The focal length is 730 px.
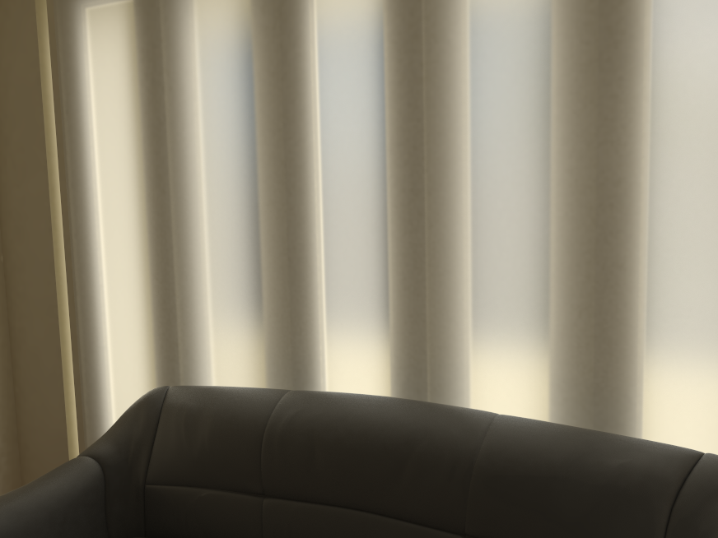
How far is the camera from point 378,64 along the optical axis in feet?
8.11

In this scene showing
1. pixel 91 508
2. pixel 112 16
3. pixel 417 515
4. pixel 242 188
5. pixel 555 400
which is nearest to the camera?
pixel 417 515

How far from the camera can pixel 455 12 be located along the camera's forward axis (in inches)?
92.0

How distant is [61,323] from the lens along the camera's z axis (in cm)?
334

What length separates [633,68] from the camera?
212 centimetres

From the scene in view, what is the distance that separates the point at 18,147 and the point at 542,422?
2.61 meters

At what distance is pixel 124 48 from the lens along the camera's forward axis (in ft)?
9.71

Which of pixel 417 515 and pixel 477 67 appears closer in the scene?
pixel 417 515

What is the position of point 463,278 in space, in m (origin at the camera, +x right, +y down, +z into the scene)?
(0.34, 0.03, 2.41)

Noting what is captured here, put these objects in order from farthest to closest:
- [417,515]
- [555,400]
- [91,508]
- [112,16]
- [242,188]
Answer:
[112,16] → [242,188] → [91,508] → [555,400] → [417,515]

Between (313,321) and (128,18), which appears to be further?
(128,18)

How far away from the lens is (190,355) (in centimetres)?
297

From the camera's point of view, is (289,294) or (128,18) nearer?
(289,294)

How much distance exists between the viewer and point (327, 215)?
8.59 ft

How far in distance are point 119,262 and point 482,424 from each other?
1.74 metres

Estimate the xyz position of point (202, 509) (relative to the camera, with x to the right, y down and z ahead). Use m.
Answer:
(-0.53, 0.81, 2.43)

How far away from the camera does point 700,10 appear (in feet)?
6.67

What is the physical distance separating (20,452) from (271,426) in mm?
1847

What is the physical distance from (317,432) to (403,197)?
0.83 metres

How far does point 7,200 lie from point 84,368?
2.89ft

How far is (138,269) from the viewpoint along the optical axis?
3.05 m

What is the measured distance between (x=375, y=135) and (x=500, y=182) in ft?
1.53

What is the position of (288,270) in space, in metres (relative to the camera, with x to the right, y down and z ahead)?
(-0.26, 0.00, 2.71)
